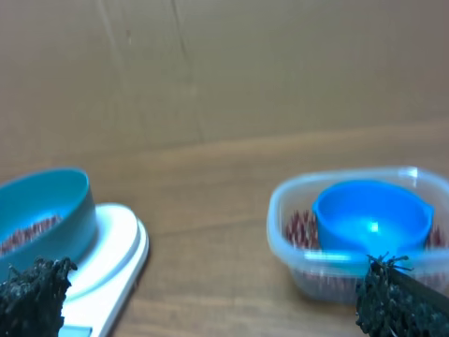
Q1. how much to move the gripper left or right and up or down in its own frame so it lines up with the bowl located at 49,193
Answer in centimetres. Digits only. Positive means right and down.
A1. (-22.0, +12.1)

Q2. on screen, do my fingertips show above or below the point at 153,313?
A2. above

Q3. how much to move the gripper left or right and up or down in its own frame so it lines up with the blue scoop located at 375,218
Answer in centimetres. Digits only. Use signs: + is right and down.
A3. (+14.7, +9.1)

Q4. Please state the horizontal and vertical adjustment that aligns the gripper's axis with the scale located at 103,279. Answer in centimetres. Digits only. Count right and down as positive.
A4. (-11.6, +15.6)

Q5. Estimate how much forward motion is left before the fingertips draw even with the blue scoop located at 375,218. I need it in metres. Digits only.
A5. 0.168

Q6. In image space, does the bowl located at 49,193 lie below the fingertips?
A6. no

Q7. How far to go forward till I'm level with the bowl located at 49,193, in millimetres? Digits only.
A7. 268

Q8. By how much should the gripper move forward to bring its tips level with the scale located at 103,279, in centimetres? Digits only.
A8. 15.6

